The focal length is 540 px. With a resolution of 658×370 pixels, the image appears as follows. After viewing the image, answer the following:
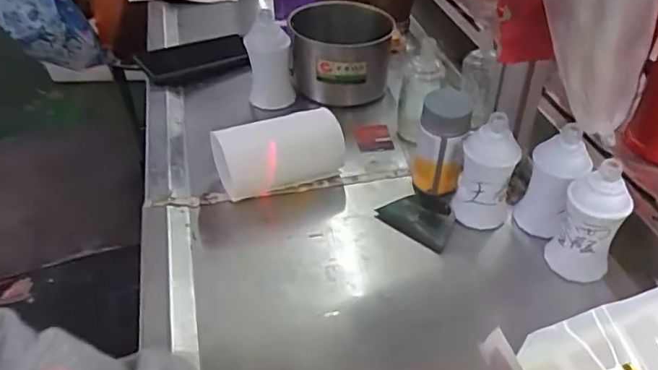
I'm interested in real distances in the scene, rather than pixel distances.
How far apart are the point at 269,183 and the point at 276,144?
0.04m

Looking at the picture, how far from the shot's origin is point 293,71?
0.77 m

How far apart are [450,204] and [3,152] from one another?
67.10 inches

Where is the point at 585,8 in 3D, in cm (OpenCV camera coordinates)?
(20.3, -14.0, 41.1)

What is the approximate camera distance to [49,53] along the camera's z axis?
4.297ft

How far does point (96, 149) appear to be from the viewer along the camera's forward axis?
1765 mm

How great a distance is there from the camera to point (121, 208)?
1619 millimetres

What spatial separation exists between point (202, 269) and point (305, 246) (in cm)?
9.8

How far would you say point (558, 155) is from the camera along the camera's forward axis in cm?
48.8

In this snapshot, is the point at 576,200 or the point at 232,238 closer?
the point at 576,200

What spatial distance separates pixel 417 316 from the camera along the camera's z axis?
614 mm

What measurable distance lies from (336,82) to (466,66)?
169 millimetres

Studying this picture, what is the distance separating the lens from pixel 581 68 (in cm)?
42.2

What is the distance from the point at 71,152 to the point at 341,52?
137.3cm

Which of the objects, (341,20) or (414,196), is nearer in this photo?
(414,196)

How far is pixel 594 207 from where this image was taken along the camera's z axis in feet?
1.47

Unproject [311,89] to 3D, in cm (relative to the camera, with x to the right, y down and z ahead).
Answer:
(-2.1, -12.8, 73.8)

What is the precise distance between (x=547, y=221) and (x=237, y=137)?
33.8 cm

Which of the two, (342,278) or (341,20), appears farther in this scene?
(341,20)

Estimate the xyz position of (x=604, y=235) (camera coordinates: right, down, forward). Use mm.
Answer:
(248, 46, 457)

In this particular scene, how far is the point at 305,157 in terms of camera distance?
0.60 metres

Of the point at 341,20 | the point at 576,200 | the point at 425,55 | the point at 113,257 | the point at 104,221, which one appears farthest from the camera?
the point at 104,221

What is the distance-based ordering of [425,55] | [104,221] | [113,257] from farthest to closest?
[104,221], [113,257], [425,55]
